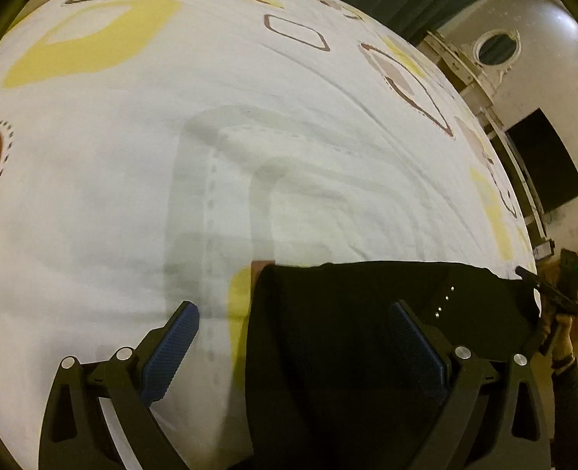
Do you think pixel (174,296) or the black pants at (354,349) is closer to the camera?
Pixel (174,296), I think.
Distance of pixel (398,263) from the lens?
The camera is 6.6 inches from pixel (398,263).
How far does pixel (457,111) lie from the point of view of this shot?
I'd estimate 24.2 inches.
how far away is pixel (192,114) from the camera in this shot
I'd say 5.6 inches.
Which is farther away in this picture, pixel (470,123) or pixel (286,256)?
Probably pixel (470,123).
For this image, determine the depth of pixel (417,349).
3.0 inches from the camera.
